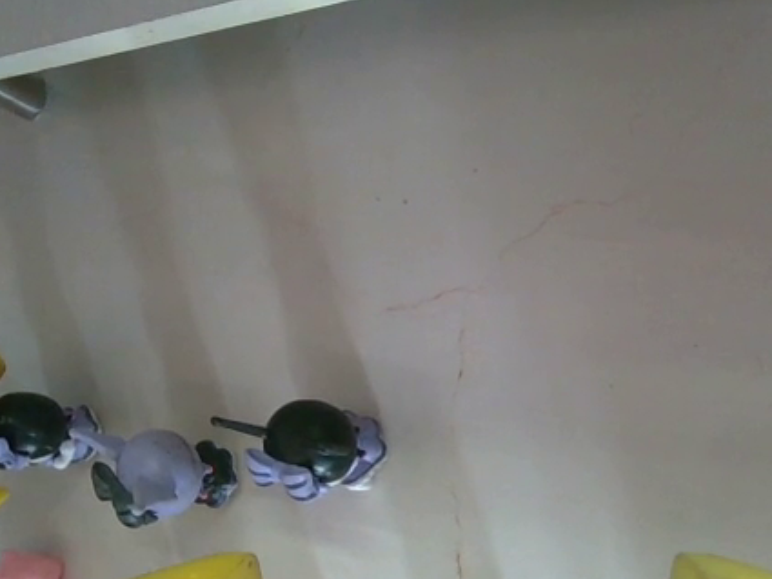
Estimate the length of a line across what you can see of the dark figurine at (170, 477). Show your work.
True size ≈ 5.7 cm
Edges: (92, 480), (234, 476)
Size in pixels = √((234 − 92)² + (480 − 476)²) = 142 px
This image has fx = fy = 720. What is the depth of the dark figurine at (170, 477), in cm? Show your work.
Distance from the camera = focal length × true size / size in pixels = 720 × 5.7 / 142 = 28.9 cm
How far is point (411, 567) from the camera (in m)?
0.286
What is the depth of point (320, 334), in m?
0.318
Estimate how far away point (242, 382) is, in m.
0.330
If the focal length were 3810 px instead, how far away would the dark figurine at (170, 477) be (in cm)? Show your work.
Distance from the camera = focal length × true size / size in pixels = 3810 × 5.7 / 142 = 152.9 cm
